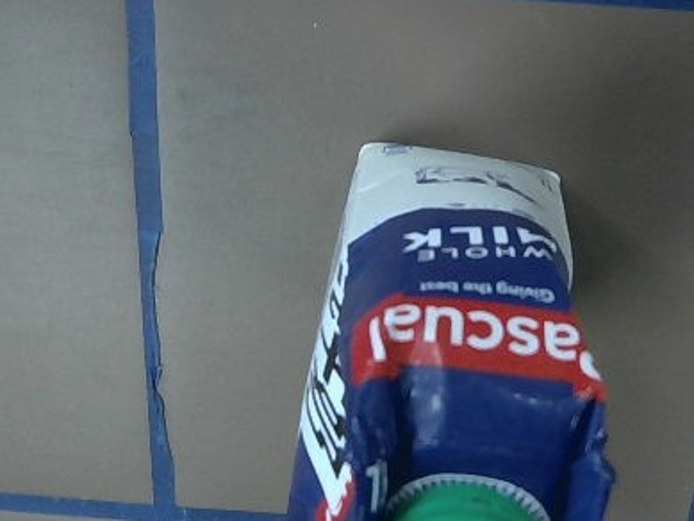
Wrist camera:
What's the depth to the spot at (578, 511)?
14.2 centimetres

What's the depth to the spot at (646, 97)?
28.5 centimetres

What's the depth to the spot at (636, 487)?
34.9 centimetres

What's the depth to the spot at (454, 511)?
13.8 centimetres

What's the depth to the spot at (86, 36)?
30.2 centimetres

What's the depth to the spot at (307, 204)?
31.7 centimetres

